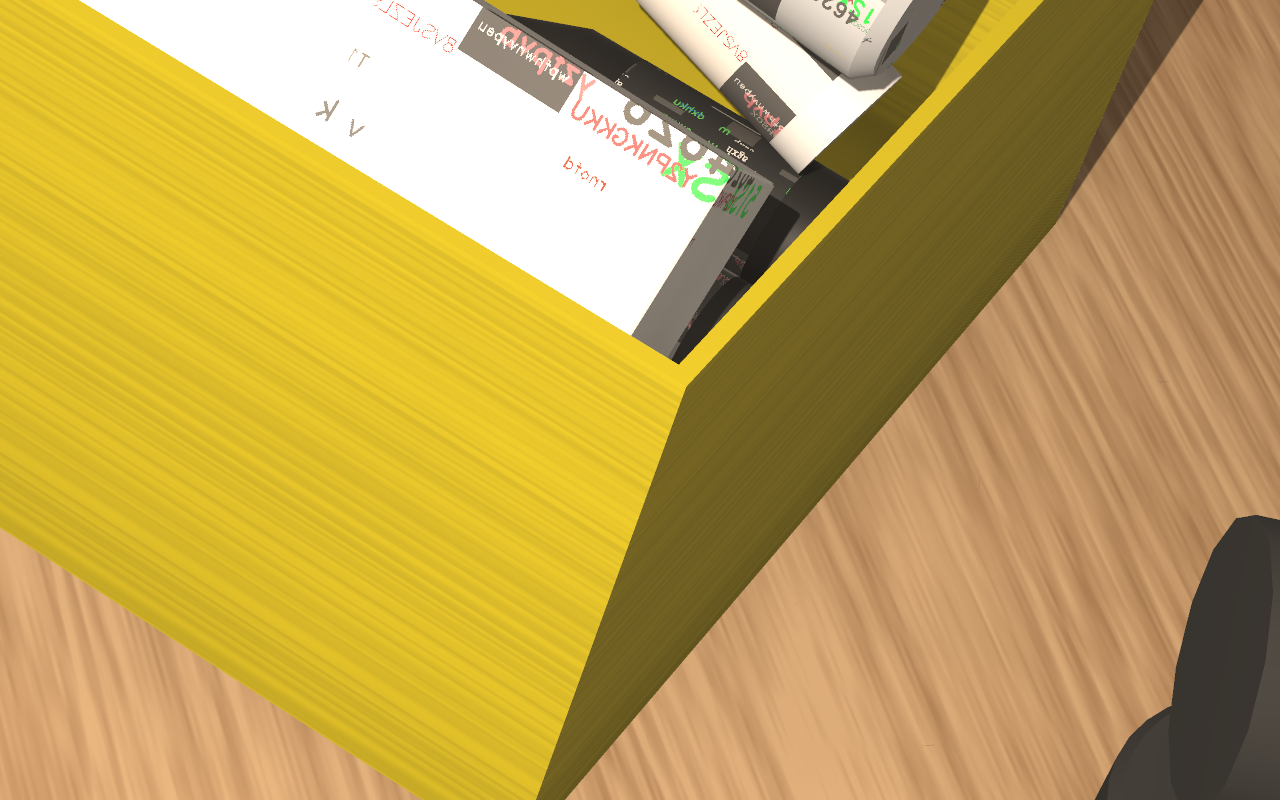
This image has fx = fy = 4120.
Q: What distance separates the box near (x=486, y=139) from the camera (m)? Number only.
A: 1.28
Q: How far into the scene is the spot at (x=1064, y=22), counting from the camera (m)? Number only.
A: 1.36
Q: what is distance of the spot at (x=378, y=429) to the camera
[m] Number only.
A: 1.22
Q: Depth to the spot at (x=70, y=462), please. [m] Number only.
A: 1.31
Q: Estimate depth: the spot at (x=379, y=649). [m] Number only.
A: 1.28
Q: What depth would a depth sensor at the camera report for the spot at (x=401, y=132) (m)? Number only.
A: 1.29
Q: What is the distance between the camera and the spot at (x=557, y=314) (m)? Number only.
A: 1.16
